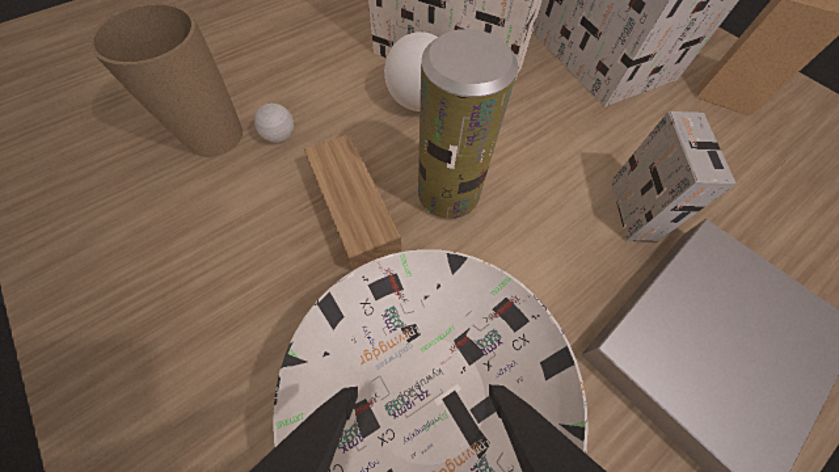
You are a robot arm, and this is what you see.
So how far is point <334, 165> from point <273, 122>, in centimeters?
7 cm
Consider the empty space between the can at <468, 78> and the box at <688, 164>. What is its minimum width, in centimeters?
12 cm
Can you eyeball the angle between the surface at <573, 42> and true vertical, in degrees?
0°
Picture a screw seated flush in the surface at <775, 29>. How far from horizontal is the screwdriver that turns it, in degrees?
0°
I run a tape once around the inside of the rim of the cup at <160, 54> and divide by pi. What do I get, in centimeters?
6 cm
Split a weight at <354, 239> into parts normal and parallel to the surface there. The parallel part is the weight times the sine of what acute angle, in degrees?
0°
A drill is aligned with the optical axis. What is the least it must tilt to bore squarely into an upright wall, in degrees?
63°
